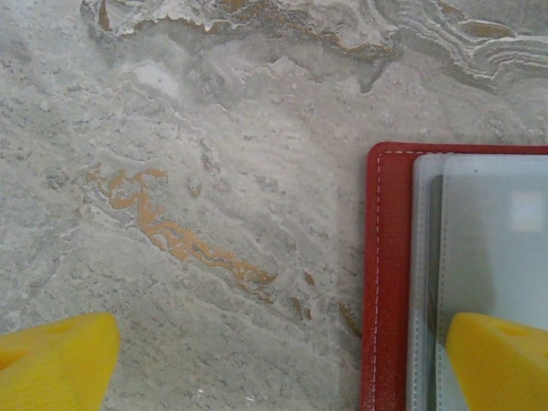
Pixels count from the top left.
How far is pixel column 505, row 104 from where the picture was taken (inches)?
Roughly 4.1 in.
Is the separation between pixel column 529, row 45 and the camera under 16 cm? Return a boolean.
true
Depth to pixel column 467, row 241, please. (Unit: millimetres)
It's about 97 mm away.
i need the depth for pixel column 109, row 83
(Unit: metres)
Somewhere near 0.112 m.
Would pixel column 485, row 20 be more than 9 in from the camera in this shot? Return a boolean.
false
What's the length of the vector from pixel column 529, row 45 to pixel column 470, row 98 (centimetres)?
Close to 2.4 cm.
